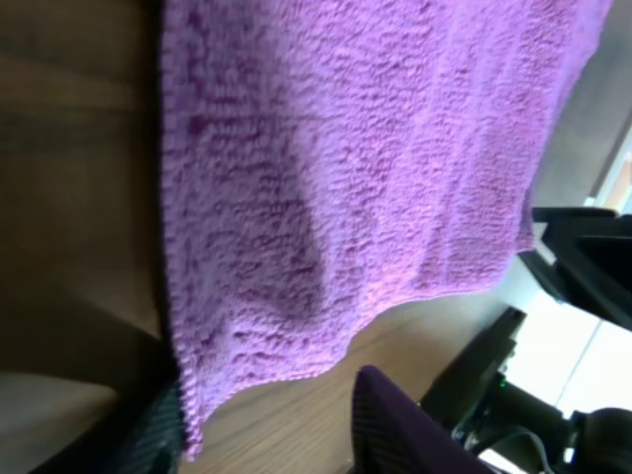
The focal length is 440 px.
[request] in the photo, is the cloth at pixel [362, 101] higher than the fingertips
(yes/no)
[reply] Yes
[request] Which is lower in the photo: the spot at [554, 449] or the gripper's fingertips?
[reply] The spot at [554, 449]
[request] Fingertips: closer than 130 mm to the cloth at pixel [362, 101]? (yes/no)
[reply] Yes
